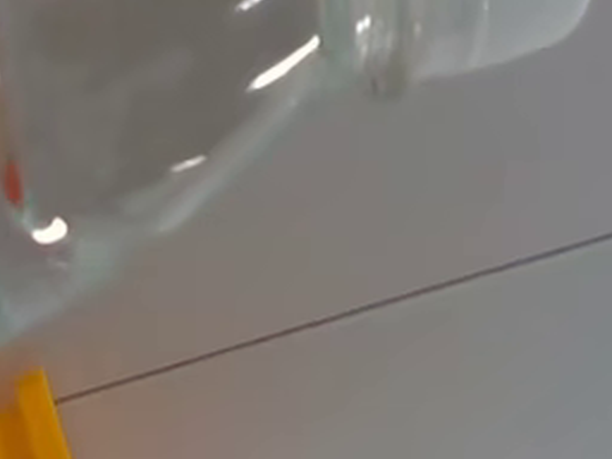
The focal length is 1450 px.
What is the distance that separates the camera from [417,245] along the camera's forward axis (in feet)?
1.78

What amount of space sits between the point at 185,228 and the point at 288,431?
0.424 feet

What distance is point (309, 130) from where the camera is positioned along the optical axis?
19.25 inches

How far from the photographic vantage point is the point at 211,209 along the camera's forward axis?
0.50 metres

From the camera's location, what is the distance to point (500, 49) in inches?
5.40

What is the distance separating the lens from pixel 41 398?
498 millimetres

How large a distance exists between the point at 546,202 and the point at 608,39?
2.79 inches

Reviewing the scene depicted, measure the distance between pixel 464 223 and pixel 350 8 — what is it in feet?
1.37

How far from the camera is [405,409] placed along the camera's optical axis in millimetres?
608

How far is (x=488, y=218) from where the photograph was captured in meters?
0.55

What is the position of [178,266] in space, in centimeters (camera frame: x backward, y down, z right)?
(-51.0, 1.3, -4.5)

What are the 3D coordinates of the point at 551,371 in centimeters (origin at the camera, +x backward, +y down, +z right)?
(-62.2, 6.0, 10.1)

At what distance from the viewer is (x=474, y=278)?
568mm

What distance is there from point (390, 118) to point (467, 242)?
77mm

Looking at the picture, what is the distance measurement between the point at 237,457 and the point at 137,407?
0.199 ft

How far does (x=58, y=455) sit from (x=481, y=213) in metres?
0.18

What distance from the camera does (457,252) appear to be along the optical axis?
0.55m

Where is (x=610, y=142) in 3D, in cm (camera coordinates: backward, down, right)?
(-54.1, -3.1, 10.8)
